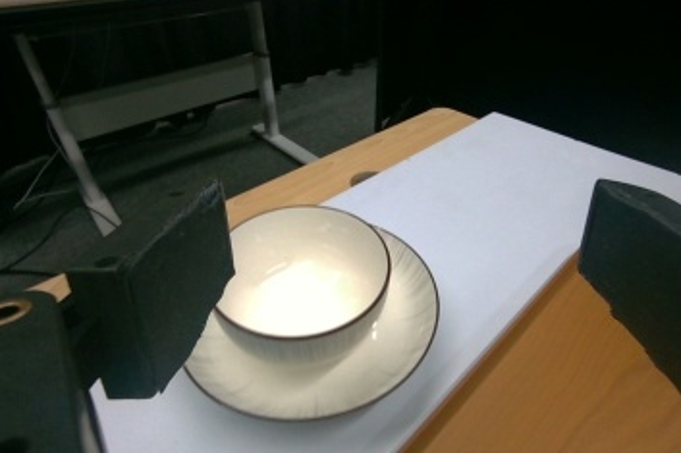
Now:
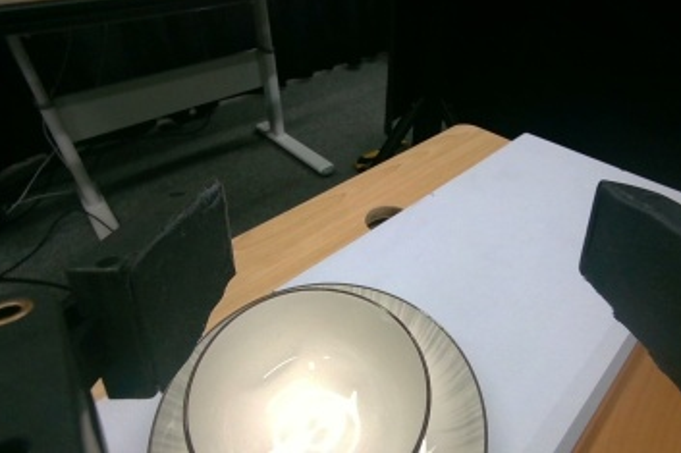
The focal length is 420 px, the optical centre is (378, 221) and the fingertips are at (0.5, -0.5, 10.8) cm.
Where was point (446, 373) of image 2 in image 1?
[412, 277]
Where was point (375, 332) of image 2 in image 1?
[352, 237]
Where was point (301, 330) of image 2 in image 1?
[293, 239]
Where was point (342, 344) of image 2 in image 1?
[327, 246]
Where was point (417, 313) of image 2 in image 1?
[390, 236]
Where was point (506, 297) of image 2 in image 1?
[467, 233]
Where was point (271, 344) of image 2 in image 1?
[267, 248]
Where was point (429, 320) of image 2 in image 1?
[399, 241]
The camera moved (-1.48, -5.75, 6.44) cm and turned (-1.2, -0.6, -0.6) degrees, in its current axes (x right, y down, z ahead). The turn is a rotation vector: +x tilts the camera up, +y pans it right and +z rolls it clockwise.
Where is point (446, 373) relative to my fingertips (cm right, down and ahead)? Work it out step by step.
Match in image 1: (412, 277)
Lens distortion: small
With the camera's turn undone = (412, 277) rotated by (1.2, 0.6, 0.6) degrees = (416, 268)
Disparity in y = 268 - 373 = -105 px
Pixels from centre = 268 - 221 = 47 px
Depth = (focal length × move down - pixels from centre × move ahead) / disparity = (420 × (-5.75) - 47 × 6.44) / (-105) = (-2415 - 302.68) / (-105) = -2717.68 / (-105) = 25.9 cm
Right of the camera = (x - centre x) × depth / focal length = (446 - 378) × 25.9 / 420 = 4.2 cm
Down from the camera = (y - centre y) × depth / focal length = (373 - 221) × 25.9 / 420 = 9.4 cm
From the fingertips = (right, down, depth) - fingertips = (4.2, 9.4, 25.9) - (0.5, -0.5, 10.8) = (3.7, 9.9, 15.1) cm
Would closing now pinch that exact spot? no
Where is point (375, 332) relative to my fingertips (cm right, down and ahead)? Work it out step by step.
Match in image 1: (352, 237)
Lens distortion: small
With the camera's turn undone = (352, 237) rotated by (1.2, 0.6, 0.6) degrees = (356, 228)
Disparity in y = 228 - 332 = -104 px
Pixels from centre = 228 - 221 = 7 px
Depth = (focal length × move down - pixels from centre × move ahead) / disparity = (420 × (-5.75) - 7 × 6.44) / (-104) = (-2415 - 45.08) / (-104) = -2460.08 / (-104) = 23.7 cm
Right of the camera = (x - centre x) × depth / focal length = (375 - 378) × 23.7 / 420 = -0.2 cm
Down from the camera = (y - centre y) × depth / focal length = (332 - 221) × 23.7 / 420 = 6.3 cm
From the fingertips = (right, down, depth) - fingertips = (-0.2, 6.3, 23.7) - (0.5, -0.5, 10.8) = (-0.7, 6.8, 12.9) cm
Would closing now pinch that exact spot? no
